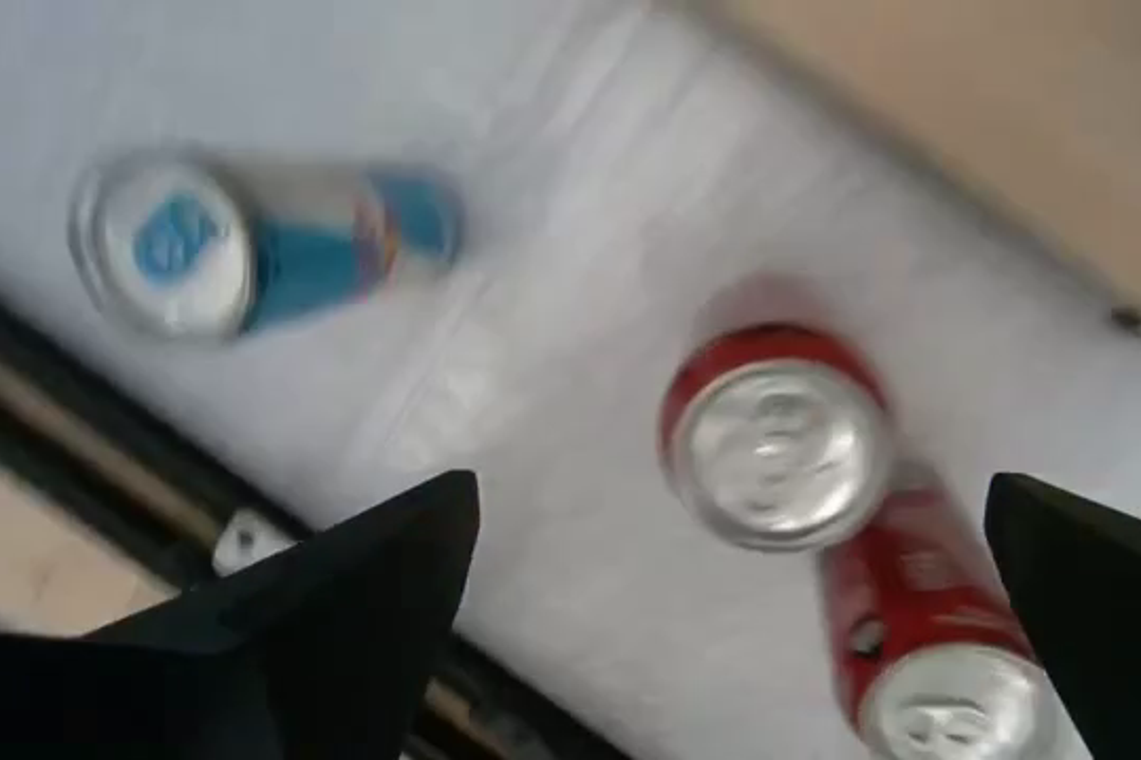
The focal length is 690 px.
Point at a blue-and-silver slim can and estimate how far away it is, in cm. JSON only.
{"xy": [222, 245], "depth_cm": 18.1}
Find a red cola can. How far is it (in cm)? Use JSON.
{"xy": [945, 695], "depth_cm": 19.4}
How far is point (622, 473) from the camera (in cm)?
31.9
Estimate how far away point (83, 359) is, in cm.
33.4
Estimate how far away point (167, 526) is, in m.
0.337
